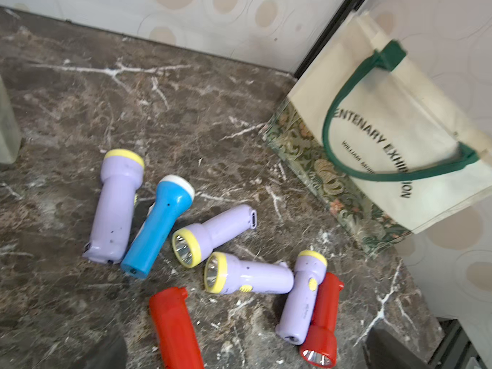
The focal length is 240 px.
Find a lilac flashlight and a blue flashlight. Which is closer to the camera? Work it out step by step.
Lilac flashlight: at (312, 263), depth ≈ 35.4 cm
Blue flashlight: at (175, 191), depth ≈ 29.5 cm
Comparison: 29.5 < 35.4
Closer to the camera: blue flashlight
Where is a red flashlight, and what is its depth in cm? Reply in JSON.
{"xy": [319, 347], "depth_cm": 30.1}
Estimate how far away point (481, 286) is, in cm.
50.6
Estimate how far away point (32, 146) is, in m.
0.284
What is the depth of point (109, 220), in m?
0.255
